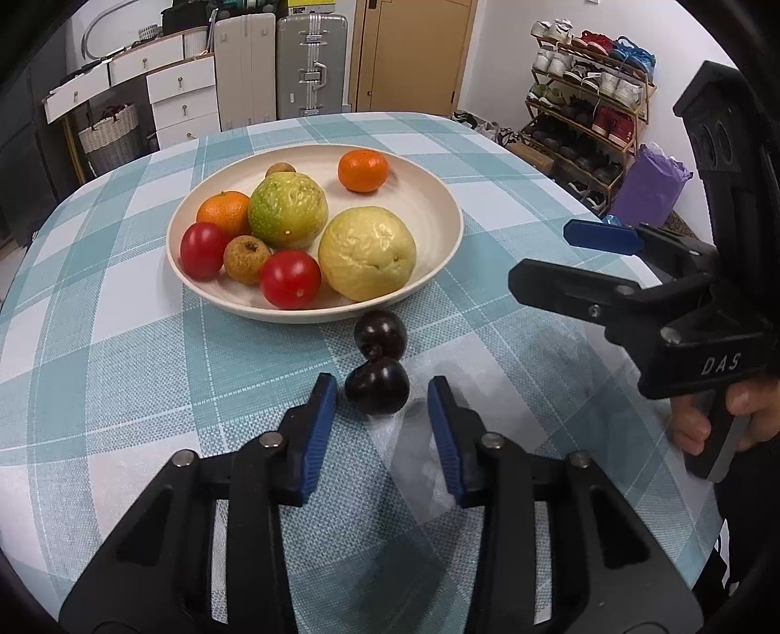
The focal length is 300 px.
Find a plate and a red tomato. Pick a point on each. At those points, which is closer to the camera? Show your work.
Plate: at (413, 192), depth ≈ 24.4 cm
Red tomato: at (291, 278), depth ≈ 14.8 cm
Compare the depths: 14.8 < 24.4
Closer to the camera: red tomato
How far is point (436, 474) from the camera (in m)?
0.12
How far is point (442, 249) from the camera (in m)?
0.19
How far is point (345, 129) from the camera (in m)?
0.39
